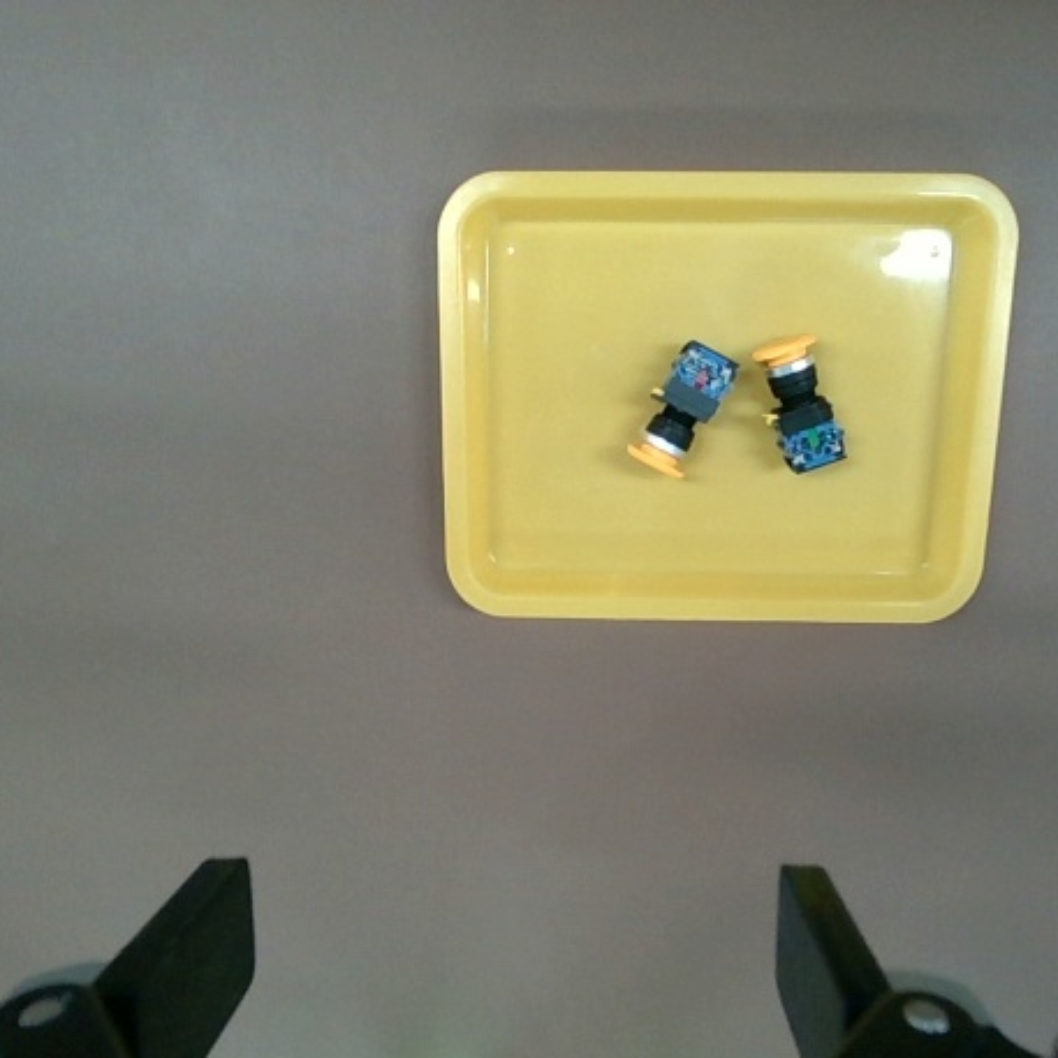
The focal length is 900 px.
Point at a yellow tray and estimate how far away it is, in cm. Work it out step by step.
Position in the image: (579, 278)
Edges: (444, 394), (999, 398)
Apparent span = sqrt((999 - 444)^2 + (398 - 394)^2) = 555 px
True span: about 33.2 cm
Depth = focal length * true span / apparent span = 900 * 33.2 / 555 = 53.8 cm
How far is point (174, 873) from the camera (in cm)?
65.0
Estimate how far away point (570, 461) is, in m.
0.574
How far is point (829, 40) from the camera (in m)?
0.514
